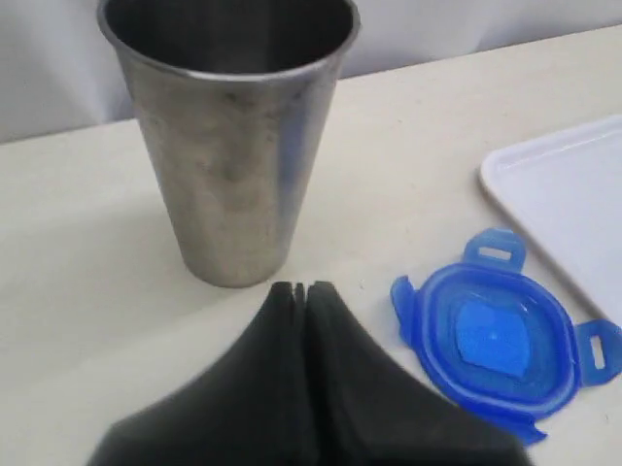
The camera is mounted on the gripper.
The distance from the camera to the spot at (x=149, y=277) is 25.4 centimeters.
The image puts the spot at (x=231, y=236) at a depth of 21.1 centimeters.
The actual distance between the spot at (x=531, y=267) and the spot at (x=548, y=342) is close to 4.9 centimeters.
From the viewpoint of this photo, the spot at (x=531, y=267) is 28.2 centimeters away.
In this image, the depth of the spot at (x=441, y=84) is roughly 40.1 centimeters.
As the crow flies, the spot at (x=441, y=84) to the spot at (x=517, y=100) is 6.2 centimeters.
